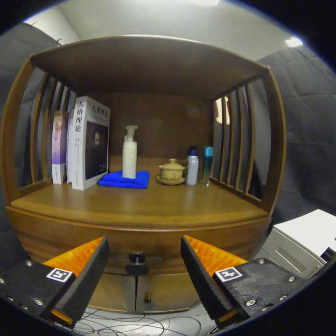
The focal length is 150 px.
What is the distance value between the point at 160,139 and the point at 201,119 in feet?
0.63

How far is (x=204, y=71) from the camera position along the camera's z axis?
0.32 metres

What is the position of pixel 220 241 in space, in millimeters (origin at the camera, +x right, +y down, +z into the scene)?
(102, 152, 238)

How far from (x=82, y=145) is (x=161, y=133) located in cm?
30.3

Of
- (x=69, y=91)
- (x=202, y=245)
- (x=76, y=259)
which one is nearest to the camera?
(x=76, y=259)

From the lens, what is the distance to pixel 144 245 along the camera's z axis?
0.697 feet

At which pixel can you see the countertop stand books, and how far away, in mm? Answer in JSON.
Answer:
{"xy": [88, 142], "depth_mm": 343}

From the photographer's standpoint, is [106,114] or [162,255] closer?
[162,255]

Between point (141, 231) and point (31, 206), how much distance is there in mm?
218

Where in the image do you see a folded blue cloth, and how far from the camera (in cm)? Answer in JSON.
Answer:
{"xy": [124, 179], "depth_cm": 40.7}

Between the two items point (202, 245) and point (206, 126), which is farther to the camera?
point (206, 126)

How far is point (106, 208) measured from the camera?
0.26 meters

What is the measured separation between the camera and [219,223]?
24.4 centimetres

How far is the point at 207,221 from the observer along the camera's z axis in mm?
245

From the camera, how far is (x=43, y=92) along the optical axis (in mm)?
235

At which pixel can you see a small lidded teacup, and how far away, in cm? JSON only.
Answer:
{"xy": [171, 171], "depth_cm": 45.0}

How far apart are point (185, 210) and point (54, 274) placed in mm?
261

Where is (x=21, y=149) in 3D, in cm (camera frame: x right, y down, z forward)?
(-79.7, -13.7, 54.8)

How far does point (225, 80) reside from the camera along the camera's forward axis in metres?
0.35

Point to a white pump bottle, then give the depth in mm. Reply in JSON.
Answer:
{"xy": [129, 153], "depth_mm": 439}

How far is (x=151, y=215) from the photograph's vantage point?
0.25 metres

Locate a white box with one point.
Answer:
(303, 243)
